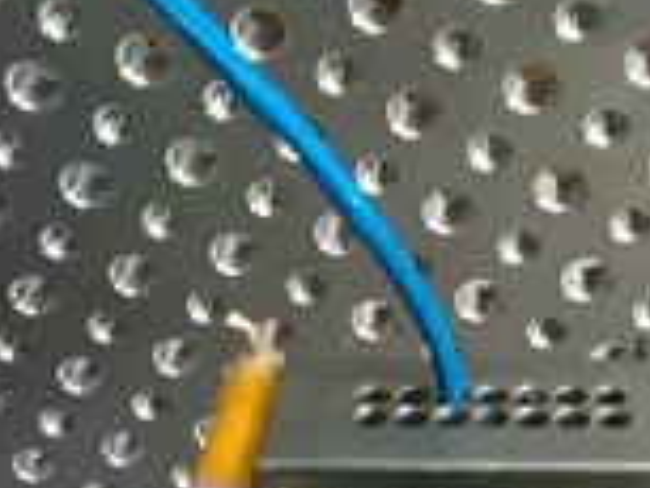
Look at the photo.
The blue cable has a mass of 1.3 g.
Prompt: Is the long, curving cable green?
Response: No, it's blue.

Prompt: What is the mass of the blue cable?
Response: 1.3 g

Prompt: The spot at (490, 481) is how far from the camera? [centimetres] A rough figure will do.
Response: approximately 11 centimetres

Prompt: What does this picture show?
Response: A blue cable runs down to a row of small holes in a grey surface, with a worn orange-yellow tipped object nearby and a panel covered in round studs or holes behind.

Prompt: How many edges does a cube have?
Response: Twelve

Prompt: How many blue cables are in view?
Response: Just one

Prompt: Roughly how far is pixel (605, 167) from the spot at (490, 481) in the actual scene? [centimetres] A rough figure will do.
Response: approximately 11 centimetres

